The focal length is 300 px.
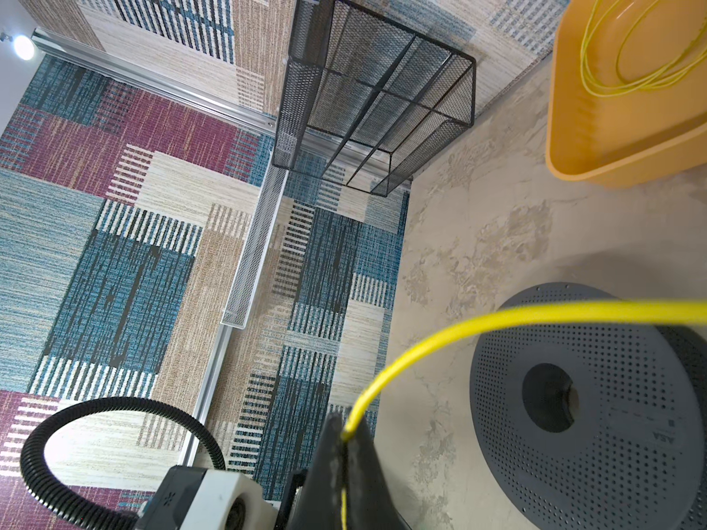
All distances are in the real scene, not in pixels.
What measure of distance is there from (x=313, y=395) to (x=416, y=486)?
12.35 inches

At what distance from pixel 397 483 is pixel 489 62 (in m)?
0.743

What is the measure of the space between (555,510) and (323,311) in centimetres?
59.8

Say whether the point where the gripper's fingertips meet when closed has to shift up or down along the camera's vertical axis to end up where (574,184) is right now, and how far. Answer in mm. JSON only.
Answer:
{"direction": "up", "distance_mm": 143}

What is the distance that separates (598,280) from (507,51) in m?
0.401

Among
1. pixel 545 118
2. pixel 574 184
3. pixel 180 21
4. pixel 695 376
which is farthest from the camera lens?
pixel 180 21

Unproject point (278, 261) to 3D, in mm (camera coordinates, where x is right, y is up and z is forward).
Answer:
(-196, 8, 770)

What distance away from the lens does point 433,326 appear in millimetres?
586

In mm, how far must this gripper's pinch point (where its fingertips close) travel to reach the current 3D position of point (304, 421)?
721

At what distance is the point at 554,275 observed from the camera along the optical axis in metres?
0.374

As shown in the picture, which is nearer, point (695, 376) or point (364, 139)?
point (695, 376)

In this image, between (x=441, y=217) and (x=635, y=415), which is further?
(x=441, y=217)

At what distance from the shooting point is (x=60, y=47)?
652mm

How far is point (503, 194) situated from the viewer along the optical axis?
494 mm

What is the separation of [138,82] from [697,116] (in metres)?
0.982

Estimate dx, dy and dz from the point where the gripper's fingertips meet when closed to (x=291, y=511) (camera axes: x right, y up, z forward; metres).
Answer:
(-0.050, -0.149, 0.162)

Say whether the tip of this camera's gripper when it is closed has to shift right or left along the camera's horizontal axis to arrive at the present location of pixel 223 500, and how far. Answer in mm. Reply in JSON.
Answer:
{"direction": "left", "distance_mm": 59}

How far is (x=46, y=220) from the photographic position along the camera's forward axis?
2.024ft

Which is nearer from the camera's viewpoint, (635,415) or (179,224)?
(635,415)

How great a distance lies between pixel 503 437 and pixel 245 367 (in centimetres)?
57.5

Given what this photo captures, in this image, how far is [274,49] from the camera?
585 mm

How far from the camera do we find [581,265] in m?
0.347

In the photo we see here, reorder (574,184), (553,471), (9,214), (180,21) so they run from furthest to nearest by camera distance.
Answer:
(9,214) → (180,21) → (574,184) → (553,471)

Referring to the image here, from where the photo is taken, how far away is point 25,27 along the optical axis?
0.619 metres

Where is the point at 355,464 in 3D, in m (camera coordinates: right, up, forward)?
(0.000, -0.044, 0.071)

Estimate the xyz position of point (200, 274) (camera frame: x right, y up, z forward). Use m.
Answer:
(-0.367, -0.021, 0.705)

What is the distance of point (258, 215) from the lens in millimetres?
721
